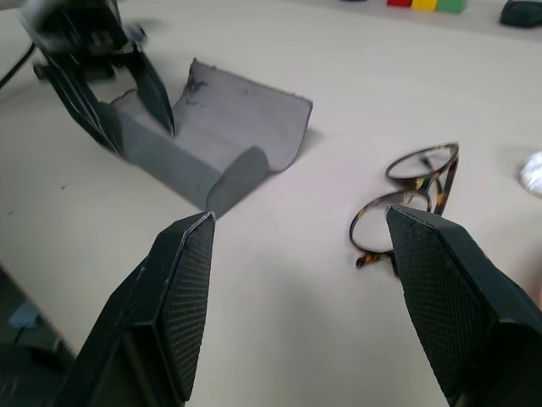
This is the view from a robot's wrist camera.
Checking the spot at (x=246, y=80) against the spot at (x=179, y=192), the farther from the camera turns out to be the spot at (x=246, y=80).
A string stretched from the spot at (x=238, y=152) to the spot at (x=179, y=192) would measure 2.4 inches.
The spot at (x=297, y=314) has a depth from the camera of 6.4 inches.
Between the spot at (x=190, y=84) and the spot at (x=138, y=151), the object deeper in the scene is the spot at (x=190, y=84).
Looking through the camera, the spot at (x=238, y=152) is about 10.5 inches away.
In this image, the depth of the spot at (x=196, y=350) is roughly 3.0 inches.
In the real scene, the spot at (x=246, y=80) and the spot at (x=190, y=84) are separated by 2.7 inches, point to point.
